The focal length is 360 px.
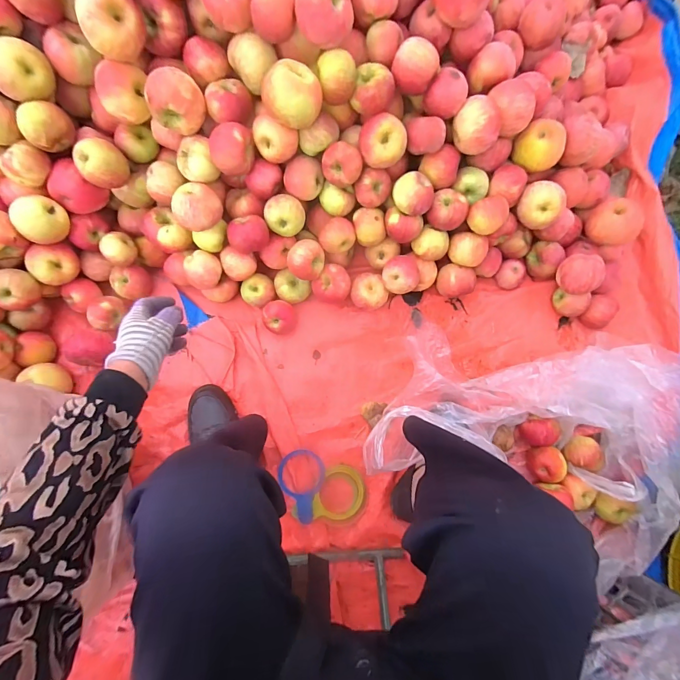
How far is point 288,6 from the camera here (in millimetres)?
470

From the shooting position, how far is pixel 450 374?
0.678 meters

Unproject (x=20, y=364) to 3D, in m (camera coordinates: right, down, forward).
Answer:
(-0.588, 0.045, 0.658)

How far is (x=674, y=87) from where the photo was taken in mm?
779

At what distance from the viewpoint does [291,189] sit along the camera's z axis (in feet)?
1.999

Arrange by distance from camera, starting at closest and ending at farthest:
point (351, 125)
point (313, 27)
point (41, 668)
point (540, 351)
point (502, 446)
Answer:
point (41, 668), point (313, 27), point (351, 125), point (502, 446), point (540, 351)

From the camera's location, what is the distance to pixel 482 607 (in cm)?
28.9

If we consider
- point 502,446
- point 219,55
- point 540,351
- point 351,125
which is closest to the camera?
point 219,55

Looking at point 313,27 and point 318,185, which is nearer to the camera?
point 313,27

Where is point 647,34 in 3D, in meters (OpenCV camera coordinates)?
(0.730, -0.727, 0.849)

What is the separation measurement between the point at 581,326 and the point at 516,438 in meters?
0.278

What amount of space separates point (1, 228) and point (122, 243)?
0.165 metres

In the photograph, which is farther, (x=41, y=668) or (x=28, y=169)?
(x=28, y=169)

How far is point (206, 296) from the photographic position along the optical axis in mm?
707

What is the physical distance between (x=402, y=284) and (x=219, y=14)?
474 millimetres

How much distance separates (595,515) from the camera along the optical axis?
0.693m

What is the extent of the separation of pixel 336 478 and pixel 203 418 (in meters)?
0.270

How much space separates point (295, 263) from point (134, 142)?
0.318 m

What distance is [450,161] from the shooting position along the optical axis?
599 mm

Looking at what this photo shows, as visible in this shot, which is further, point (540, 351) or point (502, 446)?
point (540, 351)

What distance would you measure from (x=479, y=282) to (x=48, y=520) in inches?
30.14

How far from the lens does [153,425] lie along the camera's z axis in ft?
2.245

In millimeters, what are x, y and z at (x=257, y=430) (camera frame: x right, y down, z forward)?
(-131, 144, 566)
